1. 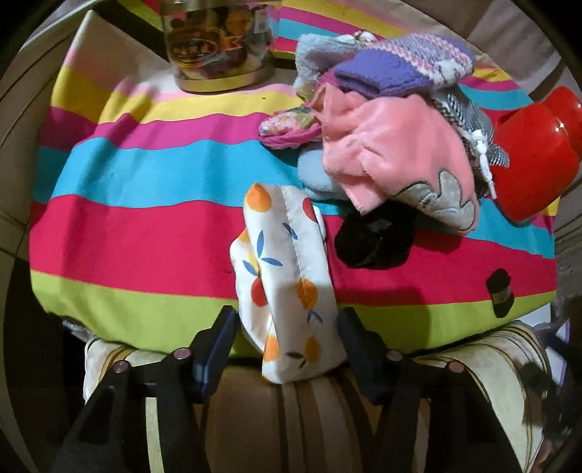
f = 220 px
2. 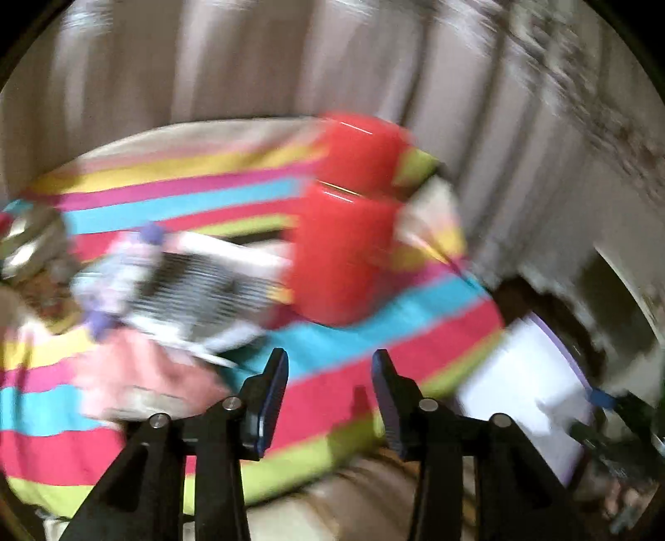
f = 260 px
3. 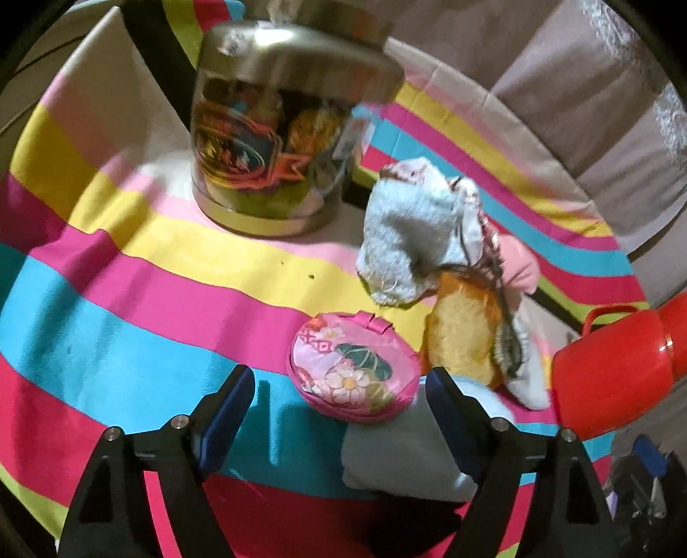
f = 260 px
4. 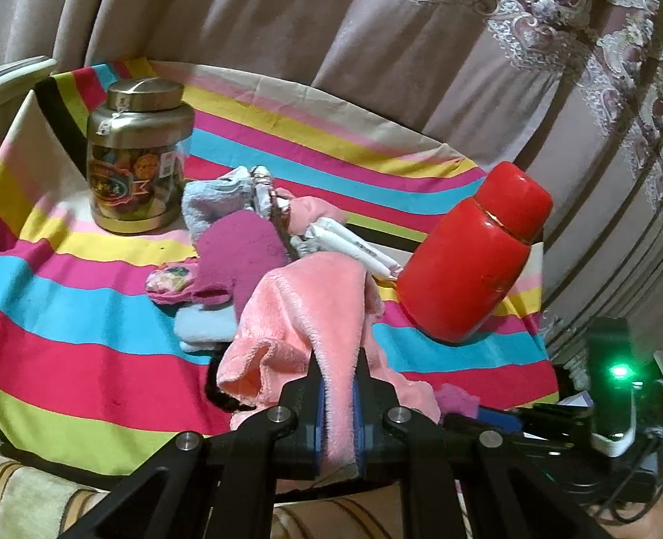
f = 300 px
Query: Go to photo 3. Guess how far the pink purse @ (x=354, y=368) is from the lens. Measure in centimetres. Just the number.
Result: 11.7
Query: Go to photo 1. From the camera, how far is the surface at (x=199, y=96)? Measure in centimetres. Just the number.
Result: 18.2
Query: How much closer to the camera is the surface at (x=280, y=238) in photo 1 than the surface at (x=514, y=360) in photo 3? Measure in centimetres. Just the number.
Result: 3.5
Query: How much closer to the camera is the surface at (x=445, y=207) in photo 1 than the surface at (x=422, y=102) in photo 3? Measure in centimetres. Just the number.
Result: 22.6
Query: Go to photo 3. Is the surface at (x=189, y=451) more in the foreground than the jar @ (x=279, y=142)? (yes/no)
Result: Yes
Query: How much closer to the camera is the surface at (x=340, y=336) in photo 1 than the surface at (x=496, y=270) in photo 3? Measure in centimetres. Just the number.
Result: 7.1
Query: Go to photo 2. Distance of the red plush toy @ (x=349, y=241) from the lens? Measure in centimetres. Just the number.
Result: 23.6
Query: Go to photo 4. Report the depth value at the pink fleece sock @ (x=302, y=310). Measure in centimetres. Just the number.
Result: 11.1
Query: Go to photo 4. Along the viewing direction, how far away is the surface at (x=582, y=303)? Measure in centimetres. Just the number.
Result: 86.3
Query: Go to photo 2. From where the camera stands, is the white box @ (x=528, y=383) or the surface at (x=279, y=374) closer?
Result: surface at (x=279, y=374)
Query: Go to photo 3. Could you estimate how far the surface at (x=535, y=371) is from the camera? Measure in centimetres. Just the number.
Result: 20.5
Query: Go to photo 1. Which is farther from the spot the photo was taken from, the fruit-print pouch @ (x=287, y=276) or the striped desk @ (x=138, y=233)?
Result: striped desk
